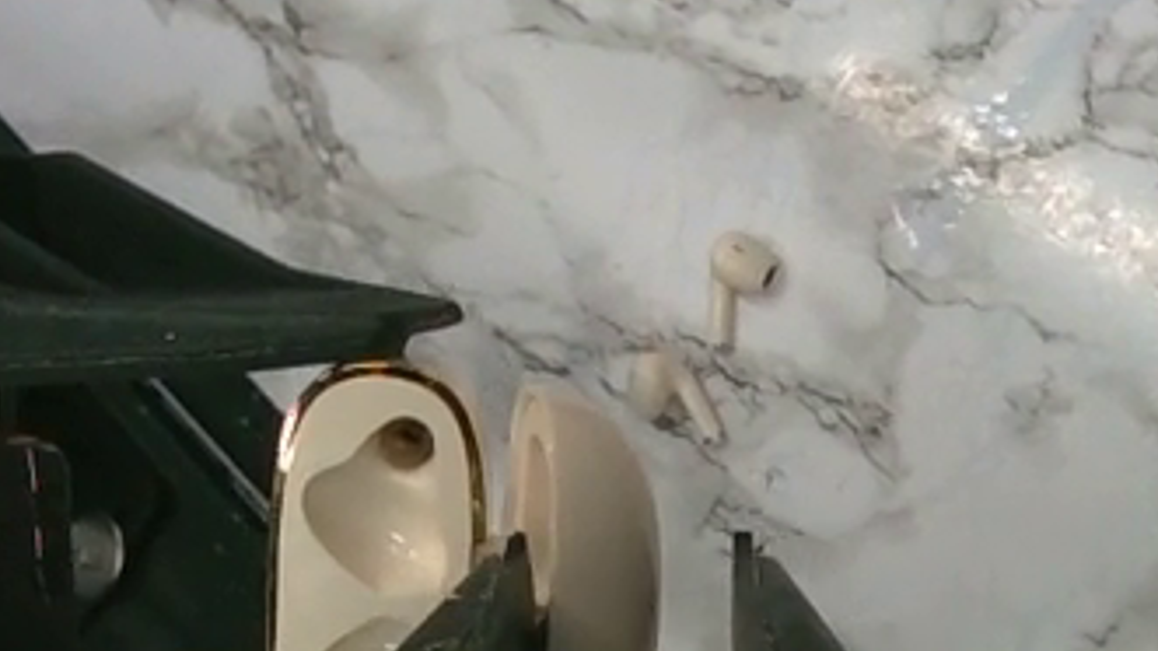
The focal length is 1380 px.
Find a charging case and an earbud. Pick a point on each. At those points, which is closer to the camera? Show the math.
Charging case: at (379, 467), depth ≈ 14.7 cm
Earbud: at (666, 379), depth ≈ 37.3 cm
Comparison: 14.7 < 37.3
Answer: charging case
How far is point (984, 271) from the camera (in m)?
0.342
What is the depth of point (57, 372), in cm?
14.3
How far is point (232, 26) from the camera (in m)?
0.477
